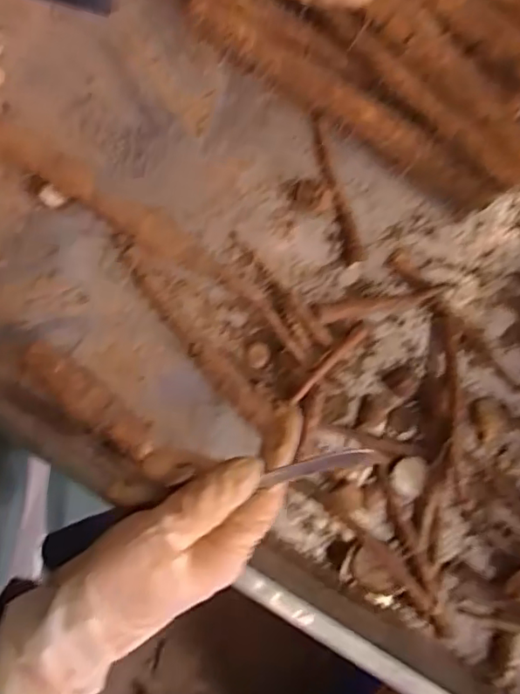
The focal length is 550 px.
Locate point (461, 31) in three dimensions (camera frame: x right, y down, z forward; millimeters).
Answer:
(156, -245, 411)

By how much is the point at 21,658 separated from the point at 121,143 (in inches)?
14.45

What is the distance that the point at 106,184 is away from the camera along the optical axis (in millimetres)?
436

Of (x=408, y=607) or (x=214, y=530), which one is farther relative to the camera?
(x=408, y=607)

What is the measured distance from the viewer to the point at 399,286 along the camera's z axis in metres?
0.458

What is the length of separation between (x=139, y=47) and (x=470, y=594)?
0.528 metres

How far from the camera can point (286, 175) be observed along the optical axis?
0.458 meters

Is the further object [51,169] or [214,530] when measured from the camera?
[51,169]

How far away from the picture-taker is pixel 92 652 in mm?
258

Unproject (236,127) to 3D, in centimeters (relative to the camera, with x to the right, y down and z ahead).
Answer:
(-2.1, -18.9, 45.8)

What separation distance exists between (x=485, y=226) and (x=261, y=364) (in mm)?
232

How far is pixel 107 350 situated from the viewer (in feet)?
1.446

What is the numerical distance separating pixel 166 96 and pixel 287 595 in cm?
39.9

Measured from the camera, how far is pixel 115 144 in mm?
449

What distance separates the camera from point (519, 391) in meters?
0.463

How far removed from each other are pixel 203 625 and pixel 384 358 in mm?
1105

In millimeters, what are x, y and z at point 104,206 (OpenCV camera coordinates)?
(-127, -115, 436)

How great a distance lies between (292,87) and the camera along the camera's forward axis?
456 millimetres

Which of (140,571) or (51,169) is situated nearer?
(140,571)

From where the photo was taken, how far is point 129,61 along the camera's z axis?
46.3 cm

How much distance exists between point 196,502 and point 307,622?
148mm
